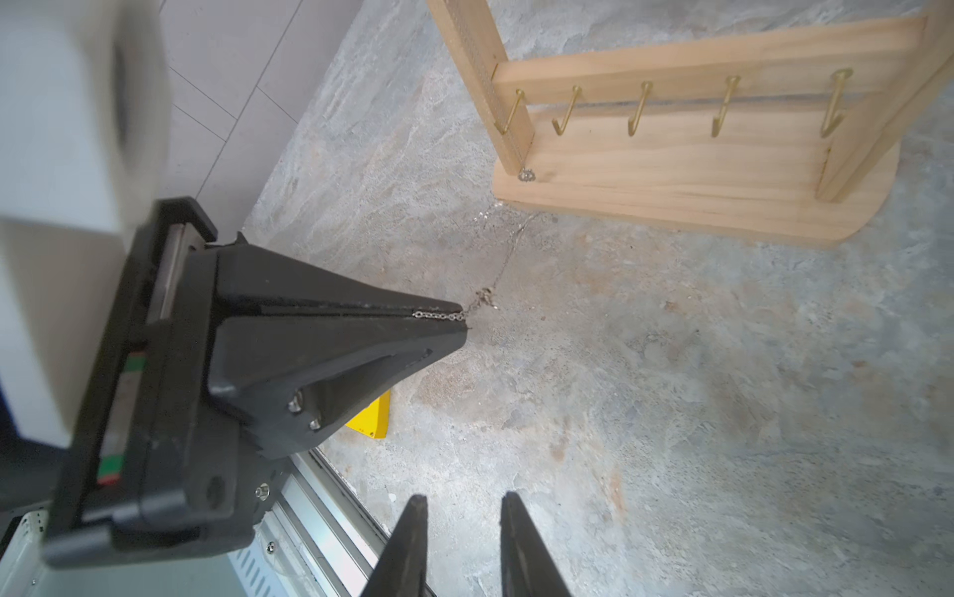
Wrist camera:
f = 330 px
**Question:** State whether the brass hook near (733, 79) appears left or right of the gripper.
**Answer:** Right.

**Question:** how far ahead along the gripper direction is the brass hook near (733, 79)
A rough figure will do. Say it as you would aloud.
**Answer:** Fourteen centimetres.

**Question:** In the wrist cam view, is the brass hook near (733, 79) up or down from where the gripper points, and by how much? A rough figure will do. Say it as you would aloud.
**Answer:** Up: eleven centimetres.

